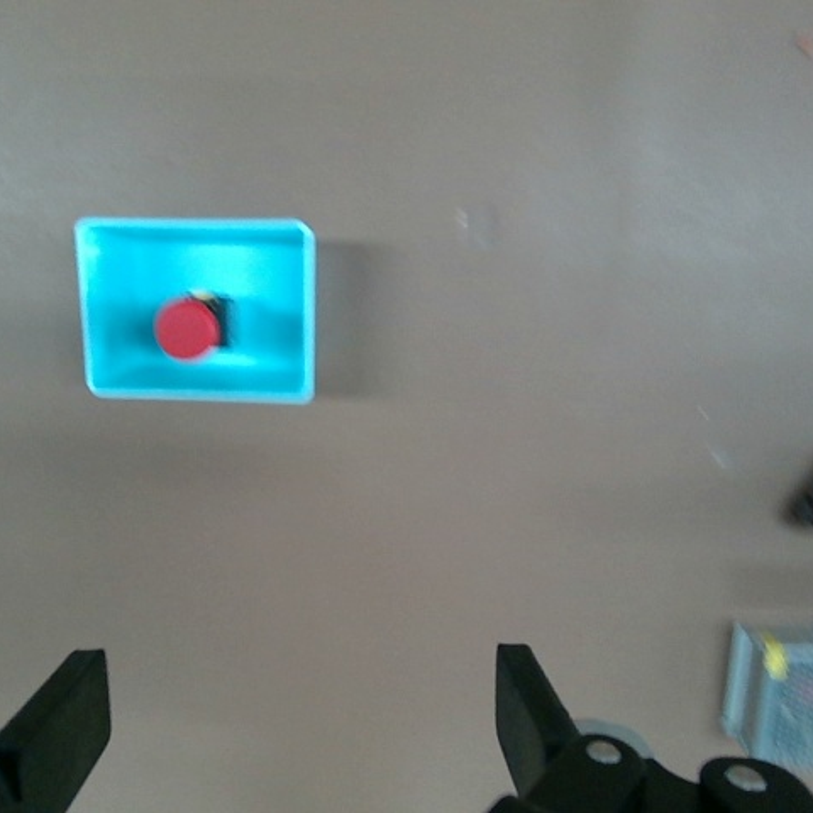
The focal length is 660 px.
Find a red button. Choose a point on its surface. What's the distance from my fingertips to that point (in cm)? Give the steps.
Where the fingertips would meet: pixel (306, 662), depth ≈ 16.4 cm
Red button: pixel (185, 326), depth ≈ 39.5 cm
Forward = object depth - fingertip depth = 39.5 - 16.4 = 23.1 cm
Right of the fingertips ≈ -8.7 cm
Down from the fingertips ≈ -11.5 cm
Straight-line distance = √(forward² + right² + down²) = √(23.1² + (-8.7)² + (-11.5)²) = 27.2 cm
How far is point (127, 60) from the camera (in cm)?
44.0
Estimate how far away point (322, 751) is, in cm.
54.9
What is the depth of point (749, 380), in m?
0.462
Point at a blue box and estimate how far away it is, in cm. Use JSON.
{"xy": [141, 266], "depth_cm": 46.7}
